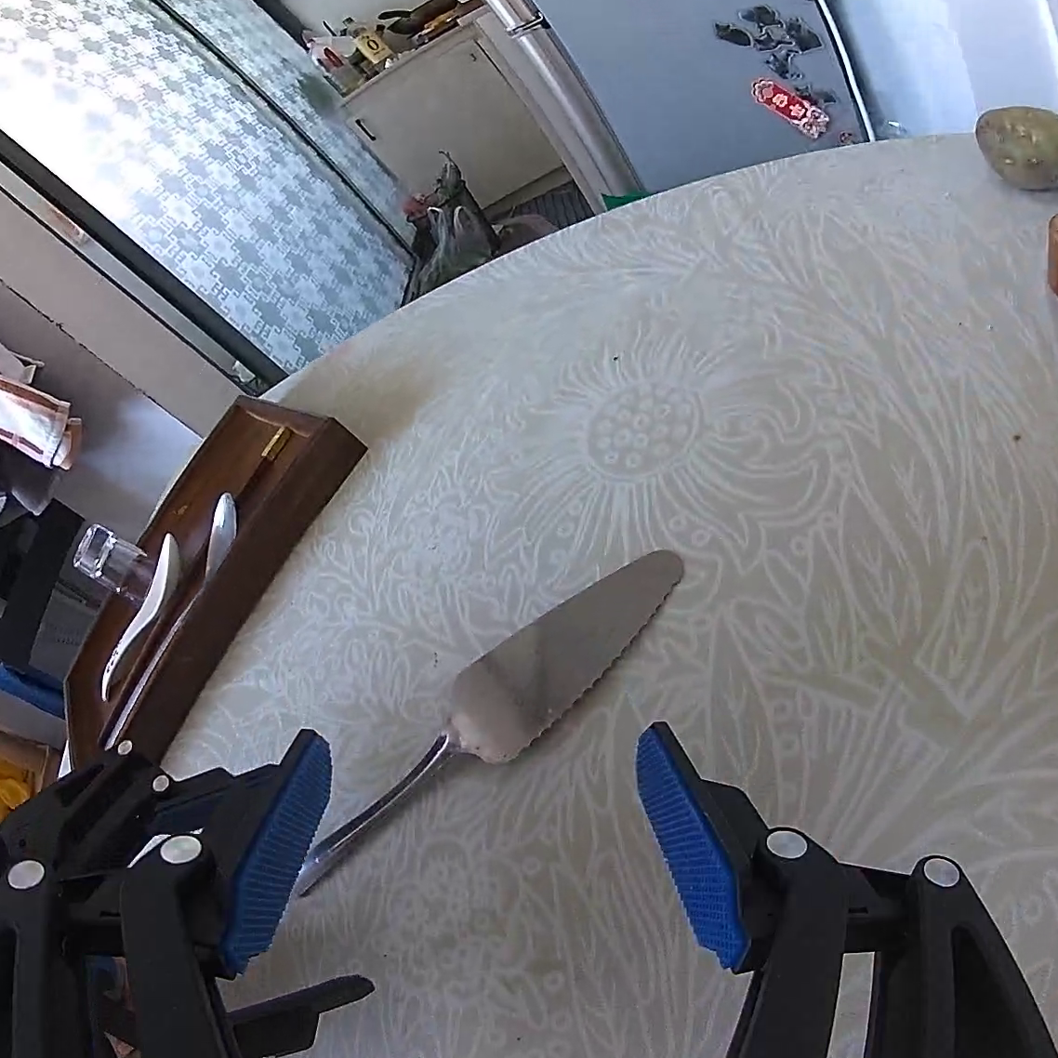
depth from camera for the serrated blade
I need it in m. No need to be exact. Use a full sentence. The distance between the camera and the serrated blade comes out to 0.17 m.
Let me know the length of the serrated blade. I need it in m. No need to be exact. Use a full sentence. In the real world, the longest dimension of the serrated blade is about 0.09 m.
